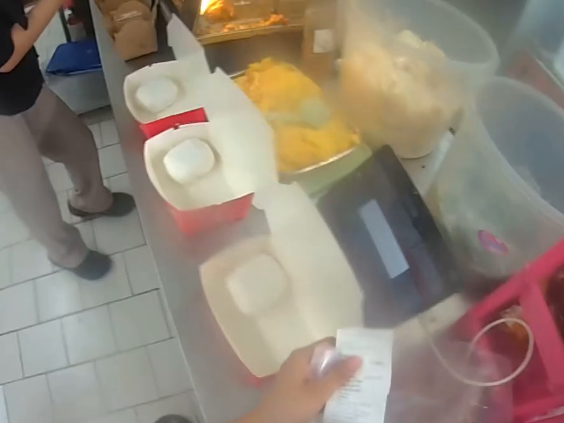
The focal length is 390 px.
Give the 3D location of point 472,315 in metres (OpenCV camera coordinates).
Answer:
(0.288, 0.144, 0.522)

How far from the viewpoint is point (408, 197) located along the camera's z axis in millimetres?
556

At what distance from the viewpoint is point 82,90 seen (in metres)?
1.848

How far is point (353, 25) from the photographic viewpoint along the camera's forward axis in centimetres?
68.2

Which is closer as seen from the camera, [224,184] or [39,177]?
[224,184]

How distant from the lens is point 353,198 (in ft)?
2.027

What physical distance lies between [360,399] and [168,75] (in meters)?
0.696

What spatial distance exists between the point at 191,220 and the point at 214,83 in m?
0.232

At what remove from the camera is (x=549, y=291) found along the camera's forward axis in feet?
1.477

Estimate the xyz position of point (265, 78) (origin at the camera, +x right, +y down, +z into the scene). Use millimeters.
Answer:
(-25, -252, 713)

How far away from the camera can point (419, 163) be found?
0.752 m

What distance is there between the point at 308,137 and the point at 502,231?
37.6 cm

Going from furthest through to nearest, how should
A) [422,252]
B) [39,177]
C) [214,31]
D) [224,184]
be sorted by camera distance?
[39,177], [214,31], [224,184], [422,252]

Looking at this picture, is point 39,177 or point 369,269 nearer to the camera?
point 369,269

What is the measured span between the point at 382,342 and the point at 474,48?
65.6cm

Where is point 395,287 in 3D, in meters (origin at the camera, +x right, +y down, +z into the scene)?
(0.164, 0.105, 0.538)

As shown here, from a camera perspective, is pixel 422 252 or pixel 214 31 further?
pixel 214 31

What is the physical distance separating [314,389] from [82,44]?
2.202 m

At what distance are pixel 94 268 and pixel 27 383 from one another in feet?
1.665

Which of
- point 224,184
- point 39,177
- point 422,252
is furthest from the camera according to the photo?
point 39,177

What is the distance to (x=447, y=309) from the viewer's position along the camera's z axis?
1.906 ft

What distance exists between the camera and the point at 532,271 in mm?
401

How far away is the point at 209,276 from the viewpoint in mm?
558
